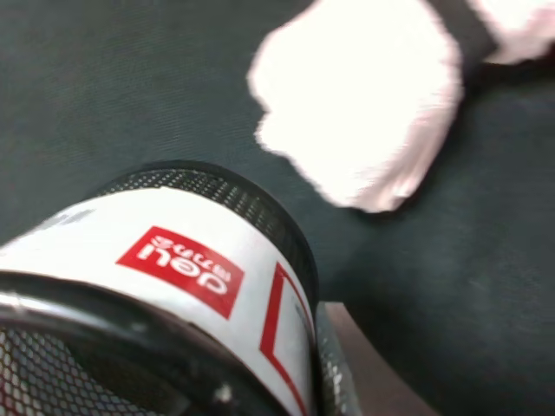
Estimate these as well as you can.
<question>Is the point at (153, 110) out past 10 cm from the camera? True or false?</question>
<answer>True.</answer>
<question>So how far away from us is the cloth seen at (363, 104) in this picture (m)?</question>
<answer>0.239 m.</answer>
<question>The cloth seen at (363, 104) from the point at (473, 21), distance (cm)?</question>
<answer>6.2 cm.</answer>
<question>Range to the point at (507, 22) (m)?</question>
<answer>0.240 m.</answer>
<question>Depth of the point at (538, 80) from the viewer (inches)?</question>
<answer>11.5 in.</answer>
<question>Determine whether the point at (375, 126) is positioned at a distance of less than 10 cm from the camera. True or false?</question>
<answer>False.</answer>
